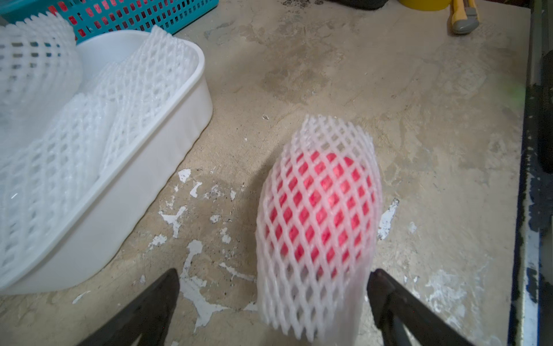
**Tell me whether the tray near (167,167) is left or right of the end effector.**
left

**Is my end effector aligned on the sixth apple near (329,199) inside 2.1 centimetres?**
no

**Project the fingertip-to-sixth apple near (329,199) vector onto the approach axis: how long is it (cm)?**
2.4

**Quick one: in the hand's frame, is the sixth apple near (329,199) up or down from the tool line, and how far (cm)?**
2.8 up

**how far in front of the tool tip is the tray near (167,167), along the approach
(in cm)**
10.5

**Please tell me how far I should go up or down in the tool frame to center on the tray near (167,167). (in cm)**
0.6 up

